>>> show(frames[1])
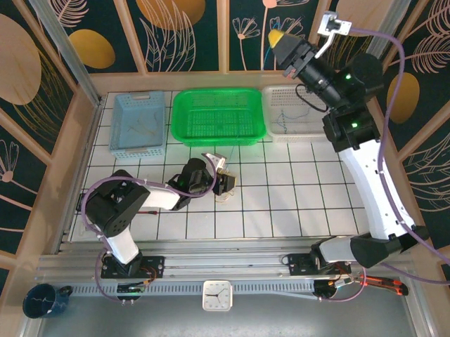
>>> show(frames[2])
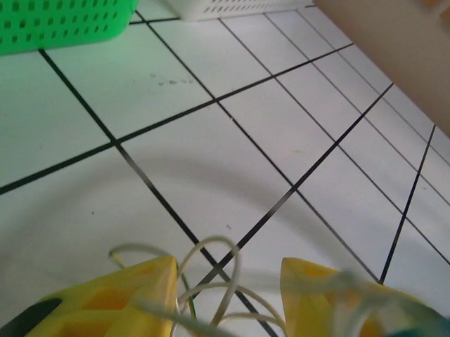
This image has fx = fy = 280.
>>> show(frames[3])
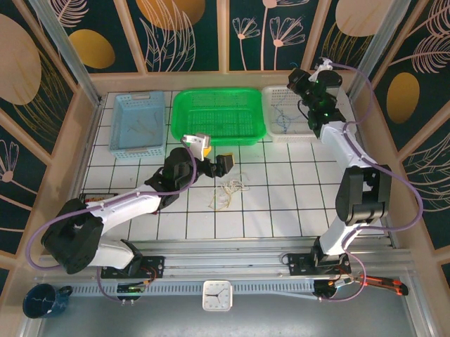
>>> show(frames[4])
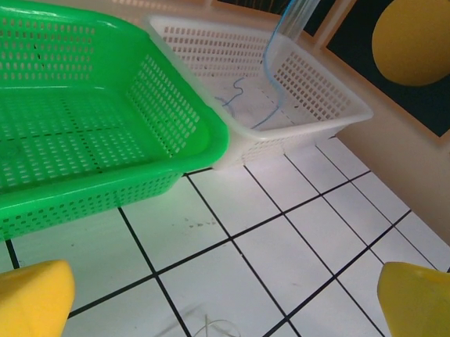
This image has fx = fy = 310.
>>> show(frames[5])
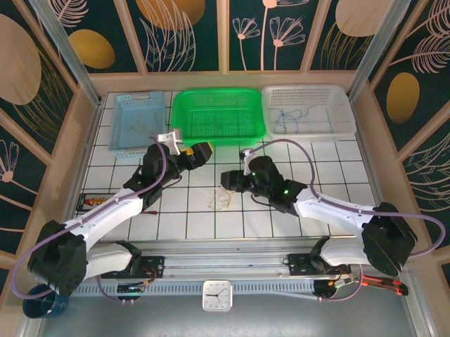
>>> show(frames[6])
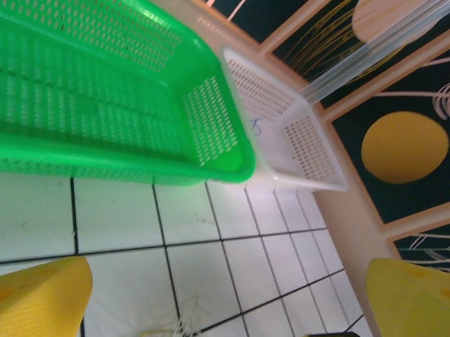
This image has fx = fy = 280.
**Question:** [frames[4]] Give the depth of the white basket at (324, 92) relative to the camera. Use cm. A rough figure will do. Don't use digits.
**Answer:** fifty-nine centimetres

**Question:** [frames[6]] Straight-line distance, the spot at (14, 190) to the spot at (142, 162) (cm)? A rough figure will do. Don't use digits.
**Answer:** twelve centimetres

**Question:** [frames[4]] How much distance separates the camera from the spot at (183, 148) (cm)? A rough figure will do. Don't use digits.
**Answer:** thirty-six centimetres

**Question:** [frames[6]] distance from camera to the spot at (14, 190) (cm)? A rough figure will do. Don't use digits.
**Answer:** twenty-four centimetres

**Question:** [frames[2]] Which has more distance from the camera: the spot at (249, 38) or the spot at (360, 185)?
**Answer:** the spot at (249, 38)

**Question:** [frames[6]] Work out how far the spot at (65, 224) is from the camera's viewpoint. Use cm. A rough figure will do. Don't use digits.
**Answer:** twenty-six centimetres

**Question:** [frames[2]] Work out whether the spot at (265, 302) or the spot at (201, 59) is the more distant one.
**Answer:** the spot at (201, 59)

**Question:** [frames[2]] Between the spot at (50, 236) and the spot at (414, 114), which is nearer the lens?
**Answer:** the spot at (50, 236)

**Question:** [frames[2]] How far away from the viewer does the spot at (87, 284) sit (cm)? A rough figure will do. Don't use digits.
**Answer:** seven centimetres

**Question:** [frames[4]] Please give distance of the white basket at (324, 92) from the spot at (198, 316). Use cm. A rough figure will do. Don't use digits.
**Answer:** forty-seven centimetres

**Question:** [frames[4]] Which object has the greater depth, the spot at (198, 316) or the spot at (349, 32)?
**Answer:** the spot at (349, 32)

